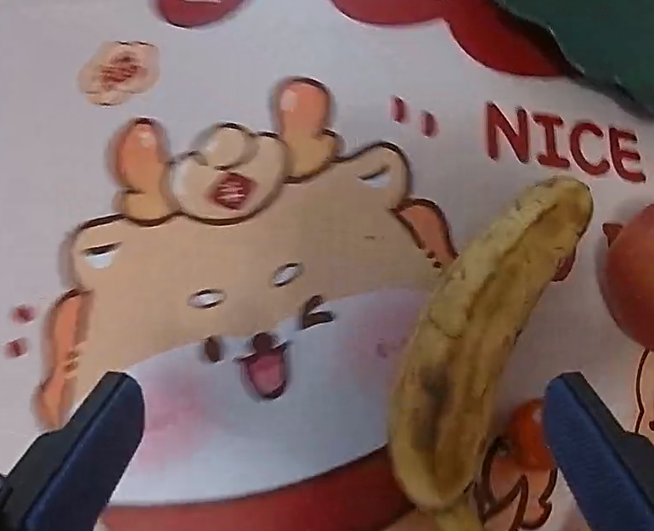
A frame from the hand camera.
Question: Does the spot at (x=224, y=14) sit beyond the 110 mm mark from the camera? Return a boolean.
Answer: true

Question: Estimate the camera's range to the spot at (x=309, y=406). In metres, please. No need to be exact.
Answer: 0.18

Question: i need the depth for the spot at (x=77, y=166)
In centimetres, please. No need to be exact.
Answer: 20

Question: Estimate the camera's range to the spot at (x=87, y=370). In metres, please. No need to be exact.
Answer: 0.18

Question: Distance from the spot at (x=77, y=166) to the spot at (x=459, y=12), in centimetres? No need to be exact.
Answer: 20

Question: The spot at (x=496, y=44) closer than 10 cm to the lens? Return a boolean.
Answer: false

